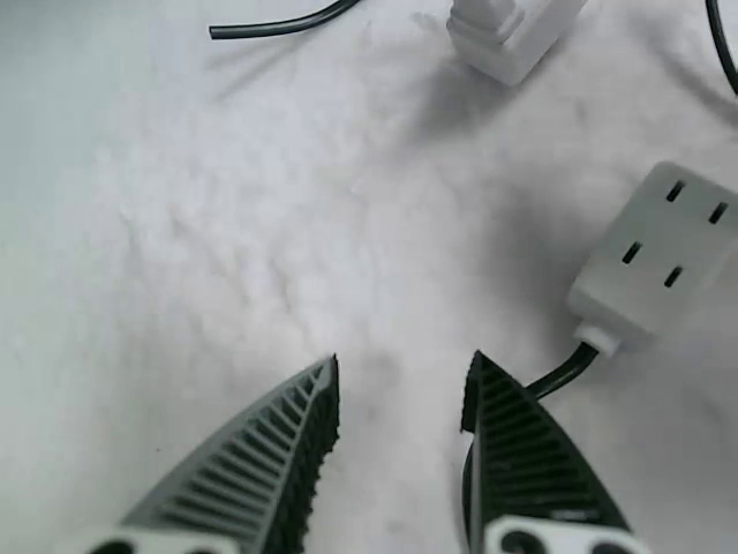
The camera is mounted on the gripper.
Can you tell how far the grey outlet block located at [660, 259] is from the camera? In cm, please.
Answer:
approximately 13.8 centimetres
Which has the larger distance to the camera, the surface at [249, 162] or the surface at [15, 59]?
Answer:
the surface at [15, 59]
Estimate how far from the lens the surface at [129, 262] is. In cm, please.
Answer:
approximately 20.5 centimetres
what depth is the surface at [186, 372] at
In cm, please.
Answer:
approximately 18.6 centimetres
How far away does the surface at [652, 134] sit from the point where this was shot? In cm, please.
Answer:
approximately 16.7 centimetres
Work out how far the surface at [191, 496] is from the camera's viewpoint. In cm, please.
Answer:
approximately 8.2 centimetres
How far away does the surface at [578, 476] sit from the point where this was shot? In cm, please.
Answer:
approximately 8.8 centimetres
